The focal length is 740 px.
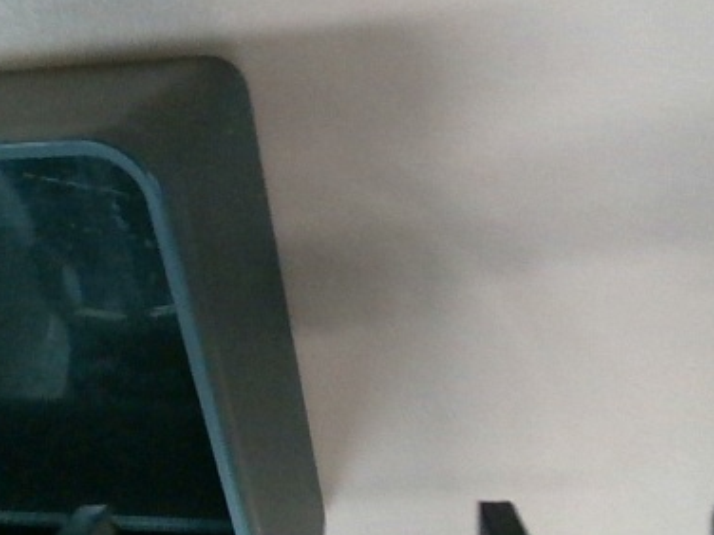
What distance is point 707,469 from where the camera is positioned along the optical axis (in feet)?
0.980

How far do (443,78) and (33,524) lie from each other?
27.3 centimetres

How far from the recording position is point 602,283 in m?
0.262

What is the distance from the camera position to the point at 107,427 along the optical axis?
30.8cm

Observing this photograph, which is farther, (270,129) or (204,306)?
(270,129)

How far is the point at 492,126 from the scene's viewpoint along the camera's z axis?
0.239 meters

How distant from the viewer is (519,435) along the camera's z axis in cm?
30.2

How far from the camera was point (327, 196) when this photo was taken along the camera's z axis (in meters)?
0.259

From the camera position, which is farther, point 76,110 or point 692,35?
point 692,35

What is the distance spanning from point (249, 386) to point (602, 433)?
0.554ft

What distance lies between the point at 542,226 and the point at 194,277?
0.143m

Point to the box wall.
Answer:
[247,329]

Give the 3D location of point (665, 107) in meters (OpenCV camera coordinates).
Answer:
(0.096, -0.050, 0.229)

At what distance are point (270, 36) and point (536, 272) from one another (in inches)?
4.82

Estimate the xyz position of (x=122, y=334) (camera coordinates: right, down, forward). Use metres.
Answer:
(-0.091, 0.026, 0.282)

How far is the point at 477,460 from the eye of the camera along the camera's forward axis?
0.313 metres

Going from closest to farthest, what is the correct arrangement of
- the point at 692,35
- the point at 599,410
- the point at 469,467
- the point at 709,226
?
1. the point at 692,35
2. the point at 709,226
3. the point at 599,410
4. the point at 469,467

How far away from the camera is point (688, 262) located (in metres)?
0.254
